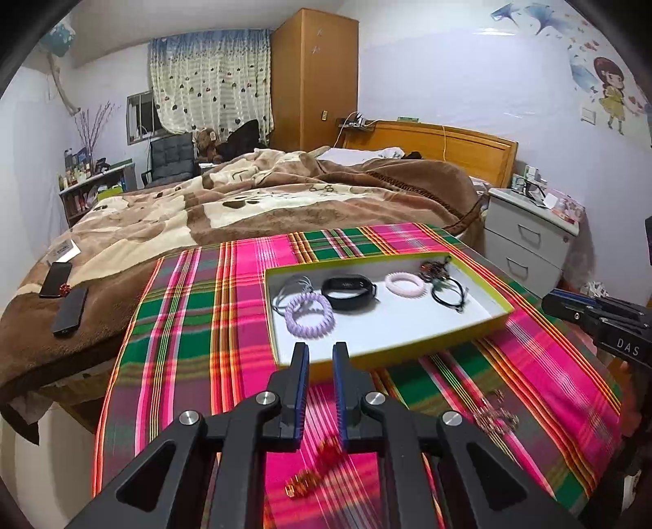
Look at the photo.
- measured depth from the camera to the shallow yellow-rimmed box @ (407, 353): 21.6 cm
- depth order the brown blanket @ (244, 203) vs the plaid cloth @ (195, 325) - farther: the brown blanket
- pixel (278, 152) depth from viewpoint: 136.9 cm
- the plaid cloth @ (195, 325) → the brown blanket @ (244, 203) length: 64.1 cm
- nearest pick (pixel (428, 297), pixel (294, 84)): pixel (428, 297)
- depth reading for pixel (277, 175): 108.5 cm
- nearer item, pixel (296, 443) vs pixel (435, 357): pixel (296, 443)
